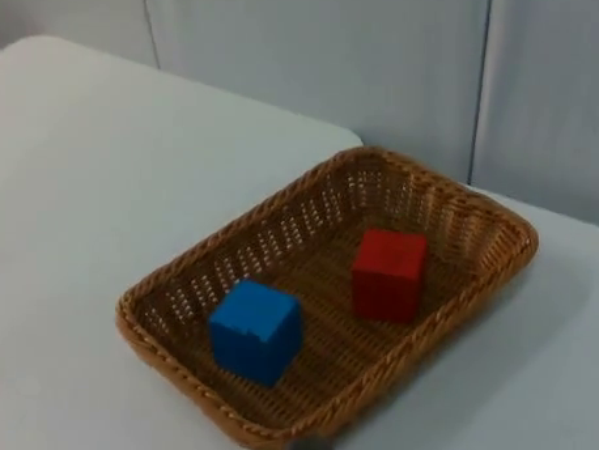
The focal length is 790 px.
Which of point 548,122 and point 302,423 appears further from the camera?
point 548,122

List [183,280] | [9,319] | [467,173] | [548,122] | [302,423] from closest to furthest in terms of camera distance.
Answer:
1. [302,423]
2. [183,280]
3. [9,319]
4. [548,122]
5. [467,173]

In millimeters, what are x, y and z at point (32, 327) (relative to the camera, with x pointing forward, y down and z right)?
(655, 85, -222)

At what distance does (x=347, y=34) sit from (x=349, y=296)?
27.2 centimetres

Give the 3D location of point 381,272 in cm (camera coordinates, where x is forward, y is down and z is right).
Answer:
(59.3, 3.6, 6.1)

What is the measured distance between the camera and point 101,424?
577 millimetres

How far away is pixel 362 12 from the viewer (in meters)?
0.751

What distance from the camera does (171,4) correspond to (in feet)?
2.893

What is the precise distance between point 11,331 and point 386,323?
1.013 feet

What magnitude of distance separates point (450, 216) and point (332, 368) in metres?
0.168

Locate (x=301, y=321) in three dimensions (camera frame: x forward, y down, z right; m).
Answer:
(0.628, 0.076, 0.002)

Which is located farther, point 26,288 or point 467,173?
point 467,173

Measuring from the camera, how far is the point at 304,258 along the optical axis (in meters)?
0.680

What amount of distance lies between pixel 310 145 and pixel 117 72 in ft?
0.940

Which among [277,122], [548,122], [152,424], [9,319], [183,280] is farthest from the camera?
[277,122]

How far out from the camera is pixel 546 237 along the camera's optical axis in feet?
2.303

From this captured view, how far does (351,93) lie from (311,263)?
0.716ft

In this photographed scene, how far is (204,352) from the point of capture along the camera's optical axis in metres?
0.609

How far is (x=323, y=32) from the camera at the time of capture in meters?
0.789

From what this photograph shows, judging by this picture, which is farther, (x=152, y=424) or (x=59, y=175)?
(x=59, y=175)

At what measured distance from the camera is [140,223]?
0.750m

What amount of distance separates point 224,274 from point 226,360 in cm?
8.0

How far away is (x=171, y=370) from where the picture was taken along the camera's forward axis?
53.0cm
